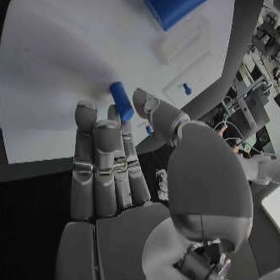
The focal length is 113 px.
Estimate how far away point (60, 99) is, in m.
0.097
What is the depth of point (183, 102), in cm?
32.6
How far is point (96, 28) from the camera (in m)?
0.068
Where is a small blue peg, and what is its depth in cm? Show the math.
Pixel: (122, 101)
Edges: (113, 82), (129, 120)
Span in the image = sqrt((129 - 113)^2 + (120 - 82)^2) = 41 px
True span ≈ 4.3 cm
Distance from the camera = focal length * true span / span in the image = 113 * 4.3 / 41 = 11.9 cm
